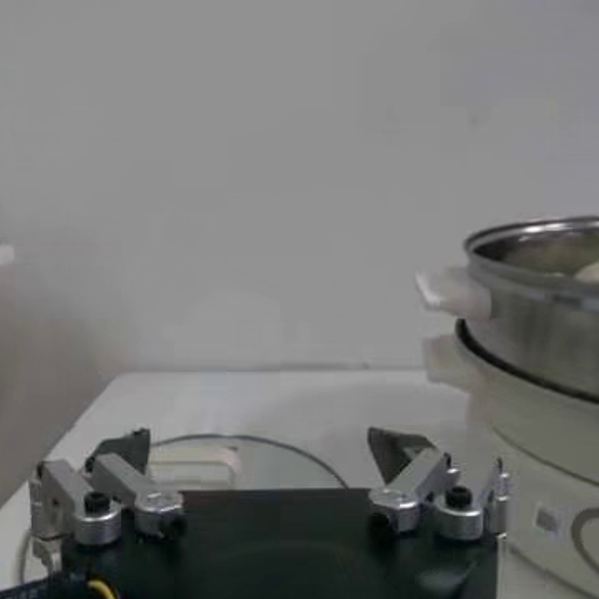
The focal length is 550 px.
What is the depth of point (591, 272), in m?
0.468
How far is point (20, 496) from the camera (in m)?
0.532
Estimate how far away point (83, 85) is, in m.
0.709
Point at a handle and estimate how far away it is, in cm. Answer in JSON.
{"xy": [453, 296], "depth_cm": 38.9}
